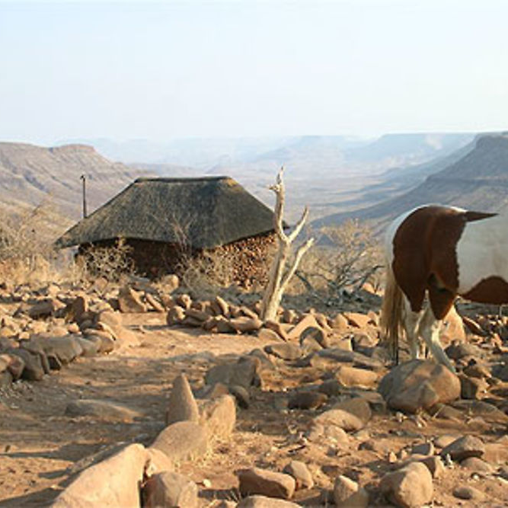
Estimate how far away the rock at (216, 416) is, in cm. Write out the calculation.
Edges: (221, 395), (221, 438)
Physical span ≈ 26.0 cm
Span in pixels = 438 - 395 = 43 px
Focal length ≈ 710 px
Distance from the camera = focal length × physical span / span in pixels = 710 × 26.0 / 43 = 429.3 cm
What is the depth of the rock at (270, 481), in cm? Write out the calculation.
Edges: (237, 480), (296, 484)
Physical span ≈ 28.0 cm
Span in pixels = √((296 - 237)² + (484 - 480)²) = 59 px
Distance from the camera = focal length × physical span / span in pixels = 710 × 28.0 / 59 = 336.9 cm
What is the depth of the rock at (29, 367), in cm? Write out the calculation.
Edges: (21, 348), (36, 381)
Physical span ≈ 28.6 cm
Span in pixels = √((36 - 21)² + (381 - 348)²) = 36 px
Distance from the camera = focal length × physical span / span in pixels = 710 × 28.6 / 36 = 564.1 cm
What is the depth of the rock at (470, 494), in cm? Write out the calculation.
Edges: (452, 492), (484, 494)
Physical span ≈ 15.8 cm
Span in pixels = √((484 - 452)² + (494 - 492)²) = 32 px
Distance from the camera = focal length × physical span / span in pixels = 710 × 15.8 / 32 = 350.6 cm
